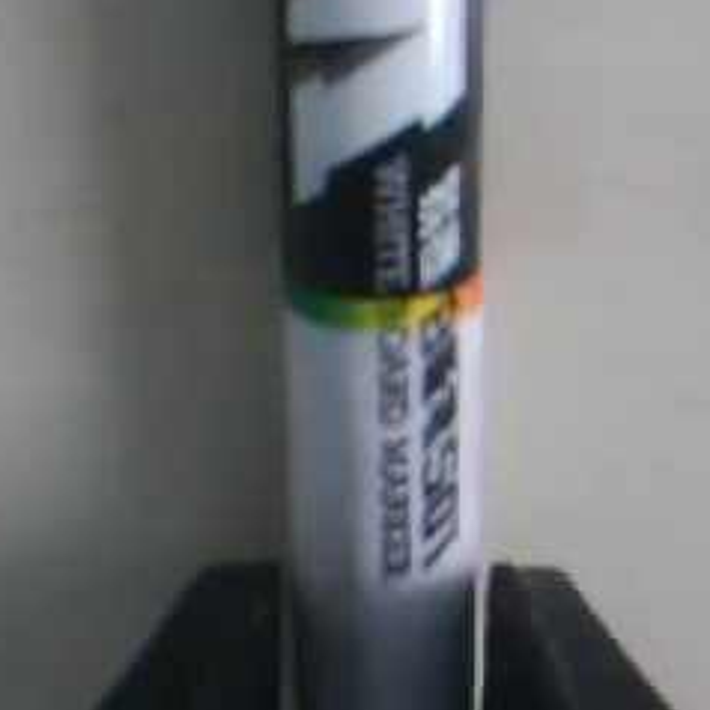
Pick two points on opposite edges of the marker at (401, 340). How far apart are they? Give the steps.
Physical size ≈ 1.3 cm
Edge pixels: (287, 340), (481, 340)
Apparent size = 481 - 287 = 194 px
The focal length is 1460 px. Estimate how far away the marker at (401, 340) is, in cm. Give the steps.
Depth = focal length × physical size / apparent size = 1460 × 1.3 / 194 = 9.8 cm
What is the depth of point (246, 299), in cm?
11.6
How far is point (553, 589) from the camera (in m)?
0.111
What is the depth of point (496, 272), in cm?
11.7
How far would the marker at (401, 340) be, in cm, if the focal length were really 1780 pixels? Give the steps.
Depth = focal length × physical size / apparent size = 1780 × 1.3 / 194 = 11.9 cm
